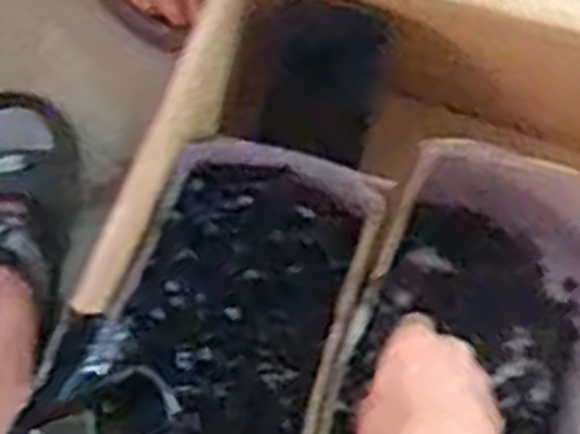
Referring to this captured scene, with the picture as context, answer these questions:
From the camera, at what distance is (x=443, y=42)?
0.68 meters

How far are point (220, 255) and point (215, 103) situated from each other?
0.310 feet

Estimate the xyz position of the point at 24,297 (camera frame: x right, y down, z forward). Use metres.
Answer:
(-0.159, 0.048, 0.656)

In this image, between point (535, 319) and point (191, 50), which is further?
point (535, 319)

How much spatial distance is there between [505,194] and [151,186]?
9.82 inches

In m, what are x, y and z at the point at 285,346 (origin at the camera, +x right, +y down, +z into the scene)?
(-0.002, 0.079, 0.658)

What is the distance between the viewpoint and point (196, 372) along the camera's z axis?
2.128 feet

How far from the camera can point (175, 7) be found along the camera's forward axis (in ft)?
2.60

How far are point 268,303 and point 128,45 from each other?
24.7 centimetres

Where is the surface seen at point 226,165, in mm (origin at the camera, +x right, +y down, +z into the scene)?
(-39, -32, 664)

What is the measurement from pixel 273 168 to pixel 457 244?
0.14 m

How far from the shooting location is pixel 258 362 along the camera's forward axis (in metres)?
0.65

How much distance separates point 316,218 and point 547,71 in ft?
0.57

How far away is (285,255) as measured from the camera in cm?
67.0

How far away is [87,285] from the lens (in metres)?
0.59

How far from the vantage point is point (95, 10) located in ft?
2.64

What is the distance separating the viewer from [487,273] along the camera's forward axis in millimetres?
724

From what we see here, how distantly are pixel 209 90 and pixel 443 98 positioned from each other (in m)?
0.15

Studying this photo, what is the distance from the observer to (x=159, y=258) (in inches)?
25.75
